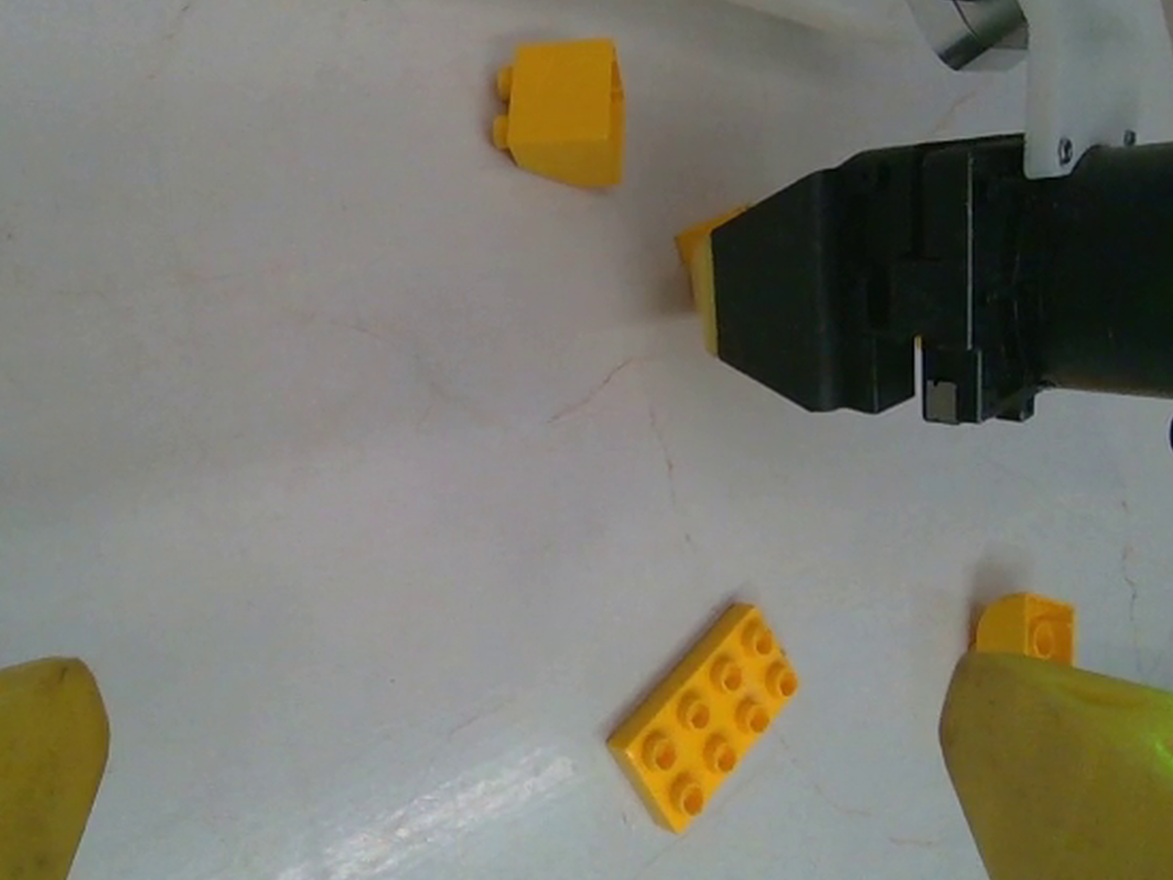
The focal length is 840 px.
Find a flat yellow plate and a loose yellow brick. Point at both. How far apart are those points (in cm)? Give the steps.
Flat yellow plate: pixel (699, 716), depth ≈ 24.3 cm
Loose yellow brick: pixel (565, 114), depth ≈ 23.5 cm
Offset across the image ≈ 17.7 cm
Depth offset = 24.3 − 23.5 = 0.8 cm
Straight-line distance = √(offset across the image² + depth offset²) = √(17.7² + 0.8²) = 17.7 cm
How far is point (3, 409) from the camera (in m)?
0.179
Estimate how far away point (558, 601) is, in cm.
23.8
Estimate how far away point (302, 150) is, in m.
0.220
